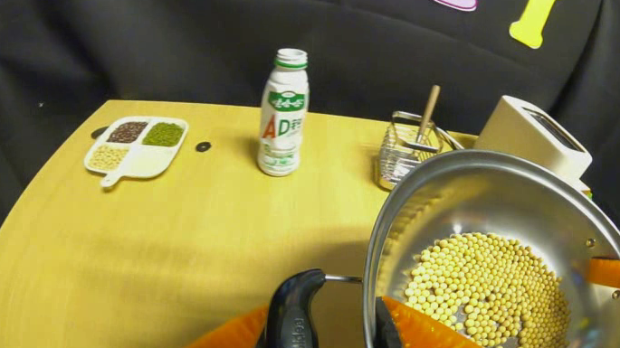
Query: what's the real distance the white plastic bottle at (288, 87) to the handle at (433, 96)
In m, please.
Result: Roughly 0.251 meters in a straight line.
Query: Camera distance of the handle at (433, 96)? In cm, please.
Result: Depth: 44.9 centimeters.
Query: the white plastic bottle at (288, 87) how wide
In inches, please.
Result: About 2.4 inches, judging by the image.
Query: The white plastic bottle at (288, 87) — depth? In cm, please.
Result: The depth is 34.3 centimeters.
